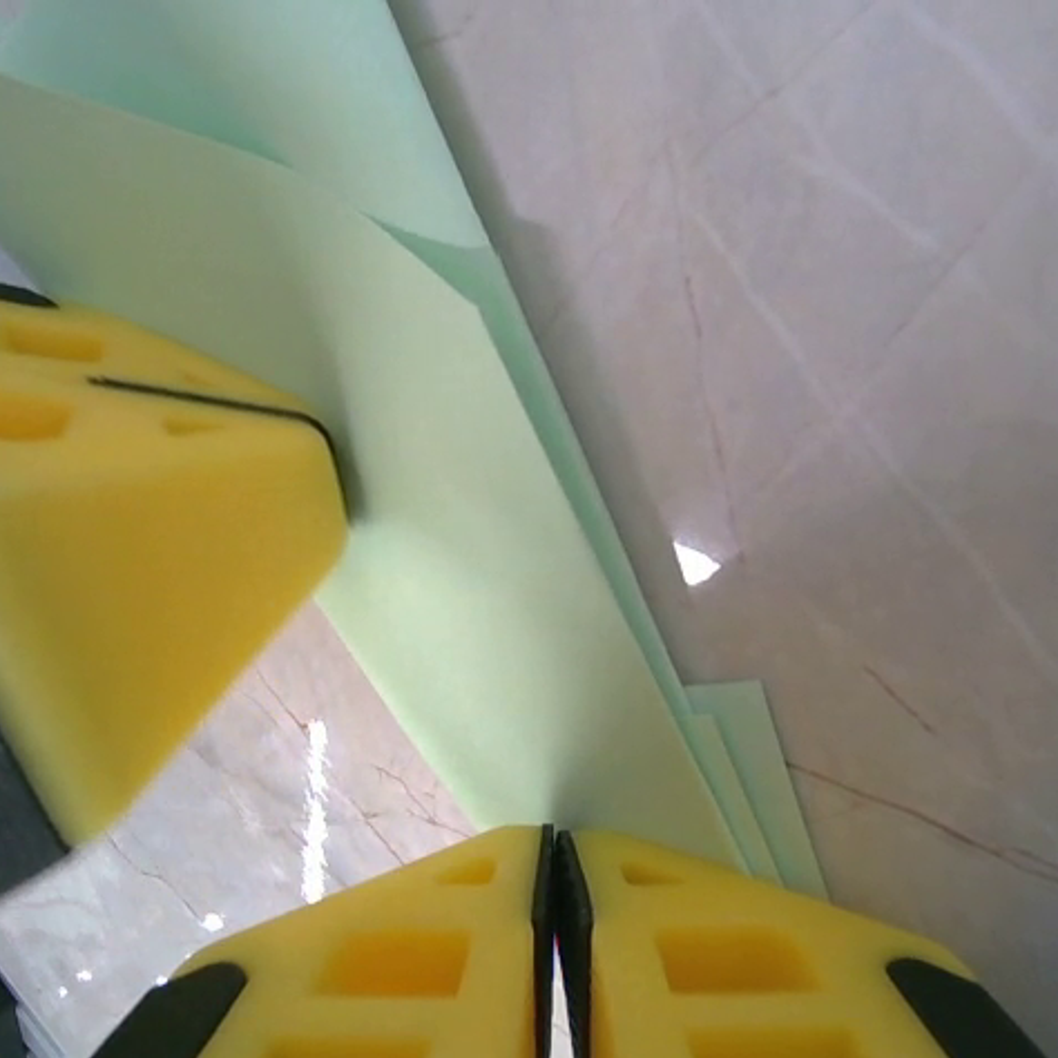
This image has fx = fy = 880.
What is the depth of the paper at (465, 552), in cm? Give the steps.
Physical span ≈ 9.7 cm
Edges: (82, 100), (725, 860)
Apparent span = √((725 - 82)² + (860 - 100)²) = 996 px
Distance = focal length · physical span / apparent span = 880 · 9.7 / 996 = 8.6 cm
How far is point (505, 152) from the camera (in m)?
0.069
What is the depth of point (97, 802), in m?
0.073
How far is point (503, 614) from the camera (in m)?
0.085
